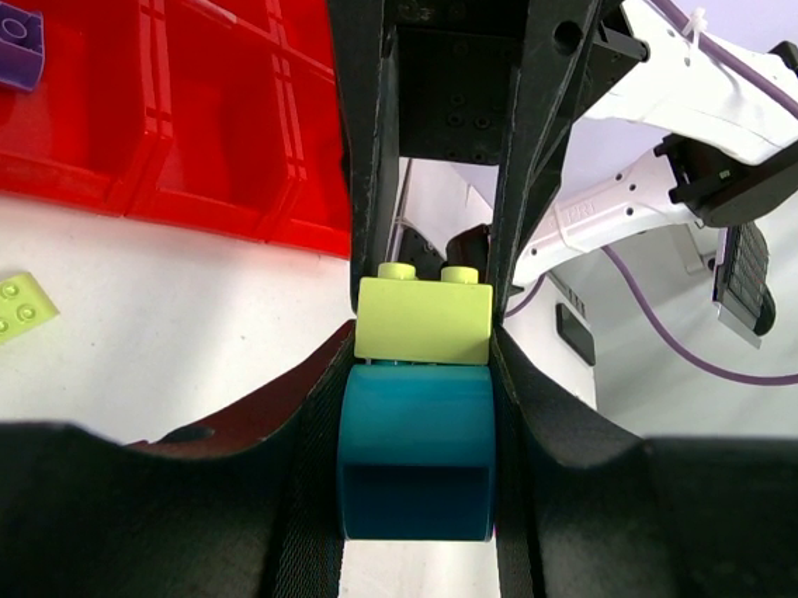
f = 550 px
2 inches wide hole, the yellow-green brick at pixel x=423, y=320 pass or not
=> Yes
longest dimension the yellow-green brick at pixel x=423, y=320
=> Best guess, 3.0 centimetres.
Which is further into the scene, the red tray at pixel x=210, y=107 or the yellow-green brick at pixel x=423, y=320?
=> My answer is the red tray.
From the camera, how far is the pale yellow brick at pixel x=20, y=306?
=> The pale yellow brick at pixel x=20, y=306 sits about 32.3 centimetres away.
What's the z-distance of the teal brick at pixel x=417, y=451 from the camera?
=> 10.3 centimetres, roughly.
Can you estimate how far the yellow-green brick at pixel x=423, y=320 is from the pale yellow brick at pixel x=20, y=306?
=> Straight line: 31.9 centimetres.
